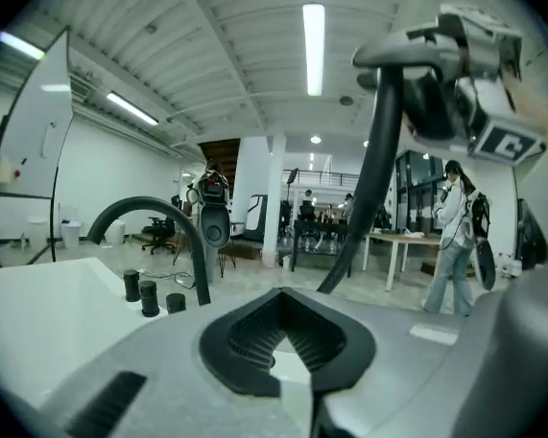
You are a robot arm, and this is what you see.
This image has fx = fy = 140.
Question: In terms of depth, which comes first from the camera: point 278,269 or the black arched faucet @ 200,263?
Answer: The black arched faucet @ 200,263

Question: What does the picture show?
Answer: It shows a fisheye view of a large white workshop or office space with people and tables behind grey and black equipment in the foreground.

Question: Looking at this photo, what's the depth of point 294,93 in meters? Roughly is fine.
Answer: 1.8 meters

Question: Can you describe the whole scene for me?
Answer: This is a wide, fisheye view of a bright indoor workspace with white walls, a beamed white ceiling and long strip lights. A grey surface with a dark, angular opening fills the foreground, with a black arched tube and a white surface to the left. People, tables and equipment are visible farther back.

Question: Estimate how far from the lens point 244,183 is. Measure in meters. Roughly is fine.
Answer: 3.2 meters

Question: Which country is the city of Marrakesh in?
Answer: Marrakesh is in Morocco.

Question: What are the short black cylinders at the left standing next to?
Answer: The black arched tube

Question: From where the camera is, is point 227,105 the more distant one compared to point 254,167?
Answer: No

